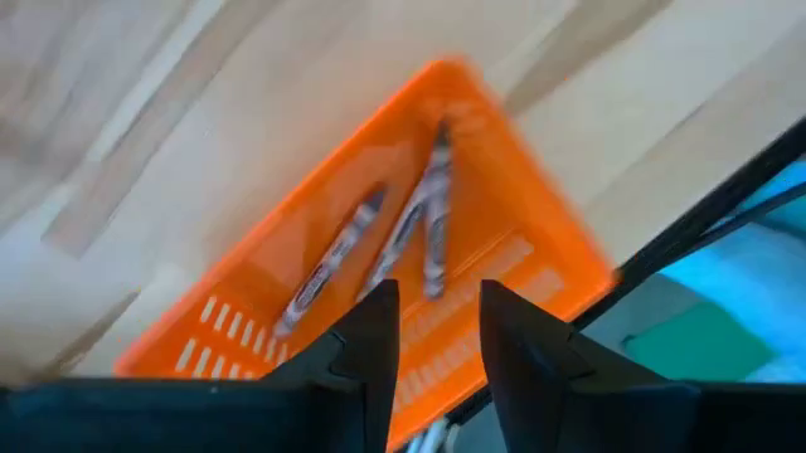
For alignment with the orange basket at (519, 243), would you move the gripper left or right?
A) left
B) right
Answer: B)
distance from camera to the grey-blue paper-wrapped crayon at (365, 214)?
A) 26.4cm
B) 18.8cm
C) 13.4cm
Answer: B)
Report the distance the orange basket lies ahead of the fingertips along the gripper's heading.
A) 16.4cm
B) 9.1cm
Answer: B)
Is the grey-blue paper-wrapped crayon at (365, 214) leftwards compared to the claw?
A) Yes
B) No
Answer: A)
